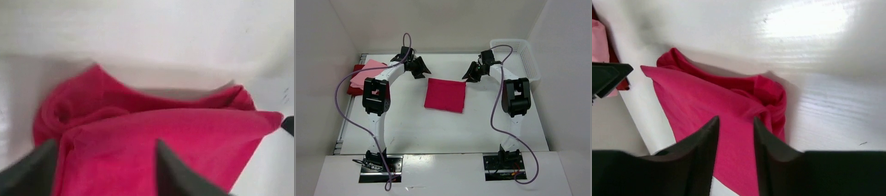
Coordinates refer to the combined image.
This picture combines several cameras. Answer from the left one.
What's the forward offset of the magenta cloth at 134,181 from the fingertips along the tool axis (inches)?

1.0 in

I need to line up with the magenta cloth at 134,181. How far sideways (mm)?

Right 18 mm

